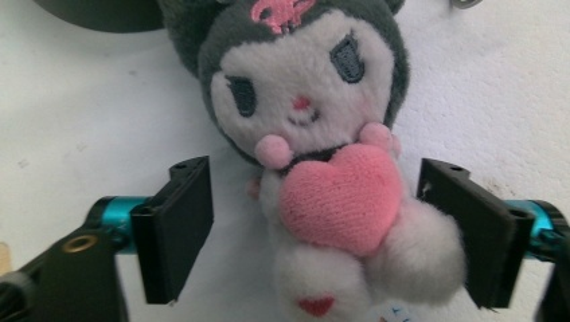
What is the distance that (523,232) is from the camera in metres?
0.058

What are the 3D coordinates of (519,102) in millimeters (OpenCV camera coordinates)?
(99, -25, 122)

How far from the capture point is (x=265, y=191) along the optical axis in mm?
82

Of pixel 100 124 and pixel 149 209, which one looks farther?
pixel 100 124

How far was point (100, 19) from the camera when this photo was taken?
13.3 cm

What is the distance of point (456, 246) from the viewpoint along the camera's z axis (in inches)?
2.39

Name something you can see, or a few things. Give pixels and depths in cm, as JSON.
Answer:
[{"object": "plush toy", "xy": [316, 167], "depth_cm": 7.0}]

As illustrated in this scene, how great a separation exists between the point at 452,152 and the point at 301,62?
0.082m

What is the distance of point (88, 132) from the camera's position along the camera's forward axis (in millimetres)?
129

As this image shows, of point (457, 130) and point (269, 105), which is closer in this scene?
point (269, 105)

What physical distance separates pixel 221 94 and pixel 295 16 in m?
0.028

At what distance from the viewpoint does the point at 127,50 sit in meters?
0.136

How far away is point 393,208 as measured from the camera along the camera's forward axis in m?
0.067

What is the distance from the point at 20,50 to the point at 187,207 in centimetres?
13.3

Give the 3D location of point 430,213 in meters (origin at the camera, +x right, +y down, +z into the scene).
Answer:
(0.030, 0.011, 0.061)

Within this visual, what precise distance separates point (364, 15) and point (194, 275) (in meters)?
0.109

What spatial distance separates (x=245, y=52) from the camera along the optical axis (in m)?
0.077
